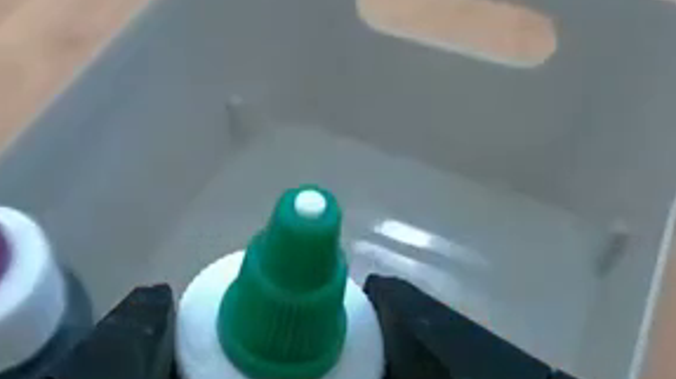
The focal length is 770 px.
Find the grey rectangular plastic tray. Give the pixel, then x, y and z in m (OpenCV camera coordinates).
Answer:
(658, 90), at (0.078, -0.025, 0.207)

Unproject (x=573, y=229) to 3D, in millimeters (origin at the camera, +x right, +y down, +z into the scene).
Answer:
(70, 12, 252)

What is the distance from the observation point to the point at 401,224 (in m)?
0.254

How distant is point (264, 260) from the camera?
0.265ft

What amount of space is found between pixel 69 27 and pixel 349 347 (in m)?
0.276

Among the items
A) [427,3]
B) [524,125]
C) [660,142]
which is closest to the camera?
[660,142]

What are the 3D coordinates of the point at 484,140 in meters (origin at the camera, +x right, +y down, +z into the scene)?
(0.044, -0.016, 0.249)

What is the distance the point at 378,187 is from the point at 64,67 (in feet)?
0.472

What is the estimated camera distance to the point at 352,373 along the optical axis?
0.297 ft

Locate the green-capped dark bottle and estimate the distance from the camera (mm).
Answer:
(274, 354), 85 mm

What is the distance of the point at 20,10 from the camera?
13.06 inches

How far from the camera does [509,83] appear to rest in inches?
9.10

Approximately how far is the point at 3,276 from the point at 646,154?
6.60 inches

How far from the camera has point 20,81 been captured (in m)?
0.300

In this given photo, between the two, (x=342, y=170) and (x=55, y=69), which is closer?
(x=342, y=170)

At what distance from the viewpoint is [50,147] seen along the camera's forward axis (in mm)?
174

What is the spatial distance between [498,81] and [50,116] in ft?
0.422

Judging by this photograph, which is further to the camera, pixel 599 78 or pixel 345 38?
pixel 345 38

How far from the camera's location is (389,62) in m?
0.244
